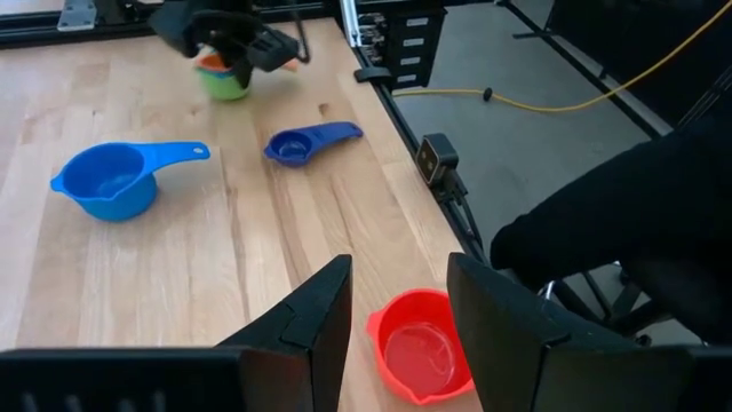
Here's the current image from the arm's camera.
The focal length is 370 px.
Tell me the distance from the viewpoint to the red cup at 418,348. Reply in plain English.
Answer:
I'd estimate 32.9 centimetres.
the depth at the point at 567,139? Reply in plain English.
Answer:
Close to 180.0 centimetres.
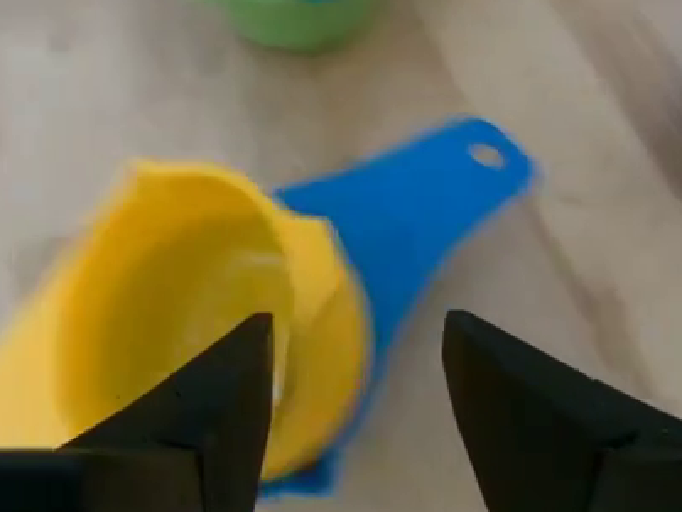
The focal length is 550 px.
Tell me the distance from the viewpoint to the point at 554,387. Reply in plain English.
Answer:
I'd estimate 7.4 centimetres.
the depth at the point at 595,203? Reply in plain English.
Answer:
Close to 18.7 centimetres.
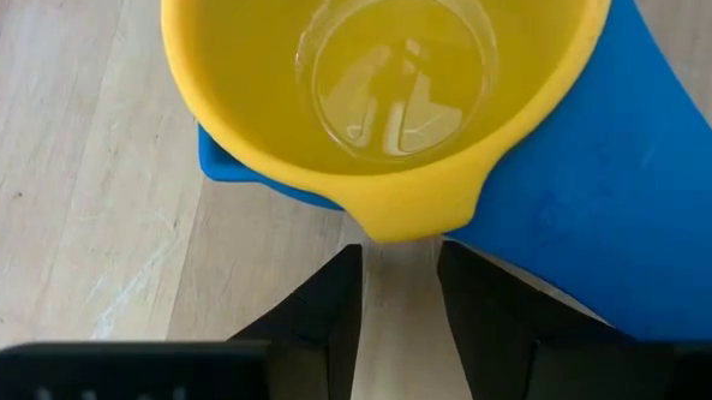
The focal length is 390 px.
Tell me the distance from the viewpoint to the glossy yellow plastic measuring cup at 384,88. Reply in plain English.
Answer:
I'd estimate 10.0 centimetres.
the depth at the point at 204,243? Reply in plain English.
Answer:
Close to 11.2 centimetres.
